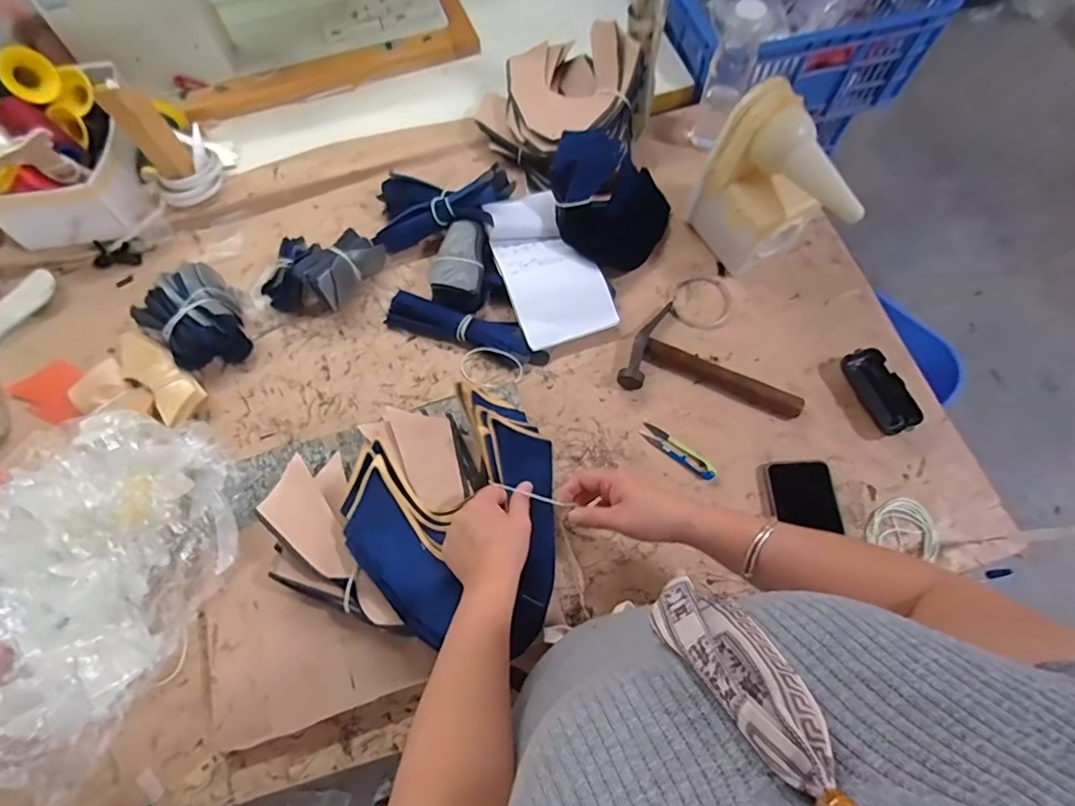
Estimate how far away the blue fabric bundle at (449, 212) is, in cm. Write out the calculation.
Edge pixels: (373, 243), (509, 179)
Actual size ≈ 21.2 cm
Apparent size = sqrt((509 - 373)^2 + (243 - 179)^2) = 150 px
Focal length ≈ 530 px
Distance = focal length * actual size / apparent size = 530 * 21.2 / 150 = 74.9 cm
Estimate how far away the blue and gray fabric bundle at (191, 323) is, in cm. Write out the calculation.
Edge pixels: (158, 278), (242, 363)
Actual size ≈ 15.7 cm
Apparent size = sqrt((242 - 158)^2 + (363 - 278)^2) = 120 px
Distance = focal length * actual size / apparent size = 530 * 15.7 / 120 = 69.3 cm
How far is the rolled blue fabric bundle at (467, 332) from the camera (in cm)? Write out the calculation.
Edge pixels: (388, 307), (548, 354)
Actual size ≈ 22.3 cm
Apparent size = sqrt((548 - 388)^2 + (354 - 307)^2) = 167 px
Distance = focal length * actual size / apparent size = 530 * 22.3 / 167 = 70.8 cm
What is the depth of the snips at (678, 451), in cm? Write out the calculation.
Edge pixels: (644, 427), (716, 477)
Actual size ≈ 10.8 cm
Apparent size = sqrt((716 - 644)^2 + (477 - 427)^2) = 88 px
Distance = focal length * actual size / apparent size = 530 * 10.8 / 88 = 65.0 cm
